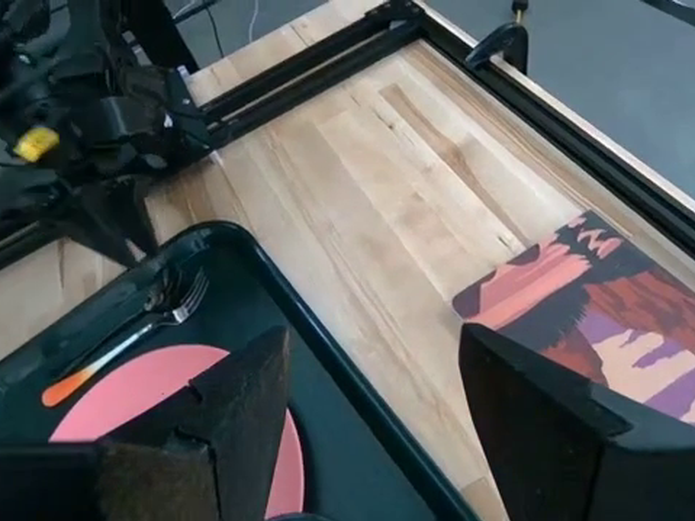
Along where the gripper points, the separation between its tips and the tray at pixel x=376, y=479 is 6.9 in.
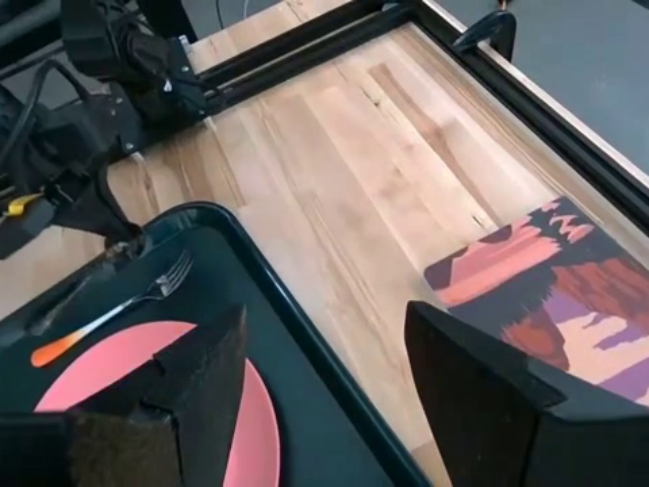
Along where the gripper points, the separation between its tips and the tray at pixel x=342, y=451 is 6.7 in.
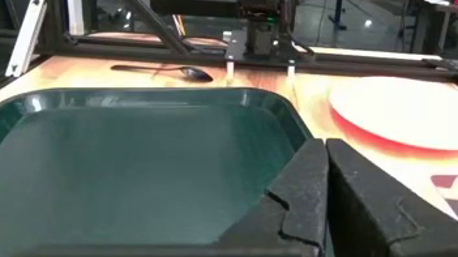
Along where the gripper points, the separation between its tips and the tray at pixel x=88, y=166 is 10.6 in.
